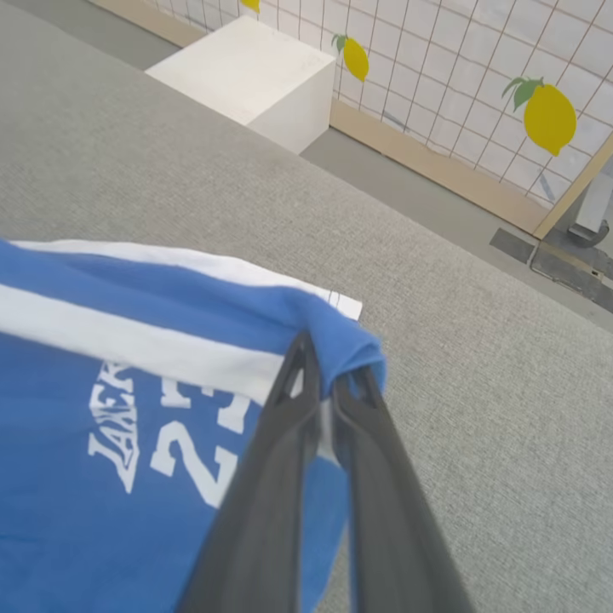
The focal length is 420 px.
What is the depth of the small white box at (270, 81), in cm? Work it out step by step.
Actual span ≈ 27.3 cm
Edges: (195, 42), (328, 112)
Apparent span = √((328 - 195)² + (112 - 42)²) = 150 px
Distance = focal length · actual span / apparent span = 420 · 27.3 / 150 = 76.4 cm
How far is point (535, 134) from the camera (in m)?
0.641
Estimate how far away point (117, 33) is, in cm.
100.2
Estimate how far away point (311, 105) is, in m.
0.776
